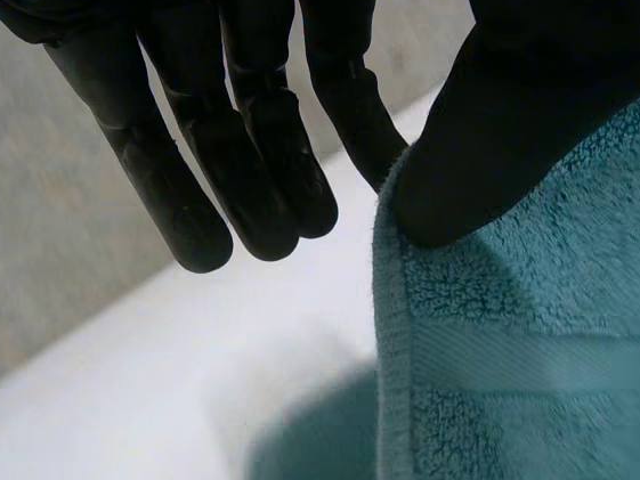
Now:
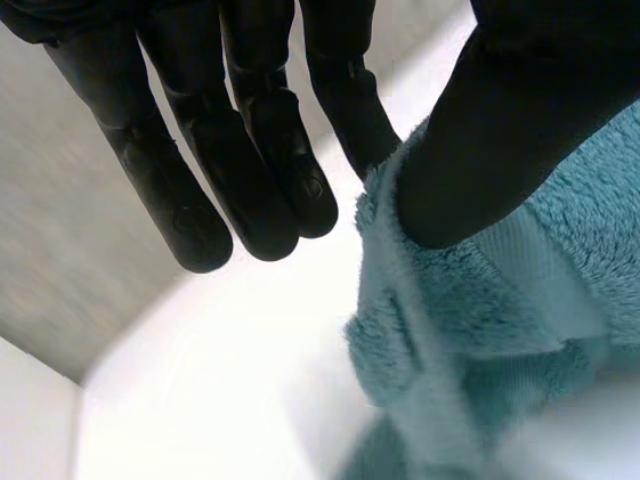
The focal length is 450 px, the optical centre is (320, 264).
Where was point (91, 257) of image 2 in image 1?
[10, 270]
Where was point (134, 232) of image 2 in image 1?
[65, 250]
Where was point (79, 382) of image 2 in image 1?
out of view
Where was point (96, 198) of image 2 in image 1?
[28, 207]
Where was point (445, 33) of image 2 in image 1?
[426, 105]
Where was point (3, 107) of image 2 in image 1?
out of view
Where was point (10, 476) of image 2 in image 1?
out of view
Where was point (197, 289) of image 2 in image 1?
[122, 322]
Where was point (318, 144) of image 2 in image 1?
hidden
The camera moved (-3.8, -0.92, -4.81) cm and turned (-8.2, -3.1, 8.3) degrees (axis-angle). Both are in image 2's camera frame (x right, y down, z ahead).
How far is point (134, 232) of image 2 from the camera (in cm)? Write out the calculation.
Match in image 1: (65, 250)
Lens distortion: small
Corrected for the turn = (65, 250) rotated by (8.2, 3.1, -8.3) degrees = (90, 221)
Shift in x = 90 − 134 = -44 px
Pixels from centre = 90 − 320 = -230 px
Depth = (focal length × move right − pixels from centre × move ahead) ÷ shift = (450 × (-3.8) − (-230) × (-4.81)) ÷ (-44) = (-1710 − 1106.3) ÷ (-44) = -2816.3 ÷ (-44) = 64.0 cm
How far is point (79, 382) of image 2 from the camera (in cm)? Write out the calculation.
Match in image 1: out of view, so can't triangulate
Depth by eye ≈ 64.5 cm
